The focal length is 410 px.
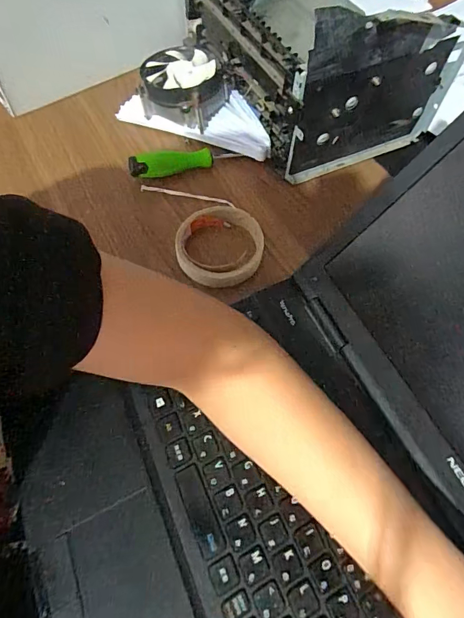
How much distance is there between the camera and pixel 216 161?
480 mm

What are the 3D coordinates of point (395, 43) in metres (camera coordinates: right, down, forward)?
(0.156, -0.254, 0.344)

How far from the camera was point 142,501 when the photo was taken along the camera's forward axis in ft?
1.02

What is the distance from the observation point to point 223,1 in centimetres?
41.8

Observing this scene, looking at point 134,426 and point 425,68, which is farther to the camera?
point 425,68

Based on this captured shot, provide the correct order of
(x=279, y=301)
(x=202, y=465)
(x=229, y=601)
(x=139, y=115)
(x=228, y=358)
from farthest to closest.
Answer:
(x=139, y=115)
(x=279, y=301)
(x=202, y=465)
(x=229, y=601)
(x=228, y=358)

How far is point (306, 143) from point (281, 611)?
0.39 m

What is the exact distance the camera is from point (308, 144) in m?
0.42

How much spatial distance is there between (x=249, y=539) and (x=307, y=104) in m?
0.35

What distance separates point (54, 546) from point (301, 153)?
1.304 feet

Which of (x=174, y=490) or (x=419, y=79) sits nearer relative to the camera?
(x=174, y=490)

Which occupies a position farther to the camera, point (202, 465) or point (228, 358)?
point (202, 465)

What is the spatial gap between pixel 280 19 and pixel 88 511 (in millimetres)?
596

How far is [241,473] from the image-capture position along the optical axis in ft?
1.03

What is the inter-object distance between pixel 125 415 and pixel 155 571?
96 millimetres

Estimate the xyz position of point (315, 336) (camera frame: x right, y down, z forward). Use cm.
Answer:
(7.3, 2.0, 36.0)

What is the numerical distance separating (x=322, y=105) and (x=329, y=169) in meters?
0.11

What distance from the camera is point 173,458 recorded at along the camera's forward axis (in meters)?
0.32

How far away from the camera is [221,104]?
48.0 centimetres

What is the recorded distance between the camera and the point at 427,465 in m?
0.31

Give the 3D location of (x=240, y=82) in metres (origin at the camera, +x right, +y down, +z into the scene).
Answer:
(0.011, -0.280, 0.457)

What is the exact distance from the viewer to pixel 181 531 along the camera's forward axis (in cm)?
30.3

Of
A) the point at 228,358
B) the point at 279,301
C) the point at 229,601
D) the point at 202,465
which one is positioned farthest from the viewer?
the point at 279,301
